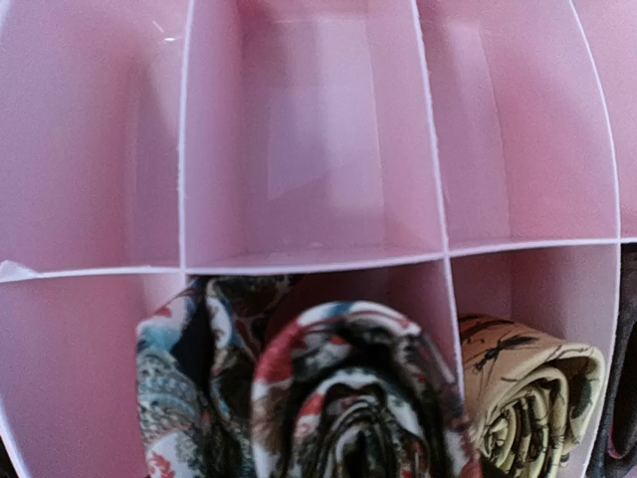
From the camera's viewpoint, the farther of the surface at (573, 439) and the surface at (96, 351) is the surface at (96, 351).
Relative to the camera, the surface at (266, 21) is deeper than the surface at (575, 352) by 5.9 centimeters.
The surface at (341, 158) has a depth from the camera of 13.4 centimeters.
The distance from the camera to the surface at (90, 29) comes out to 9.8 centimeters.
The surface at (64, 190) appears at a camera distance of 10.4 centimeters.
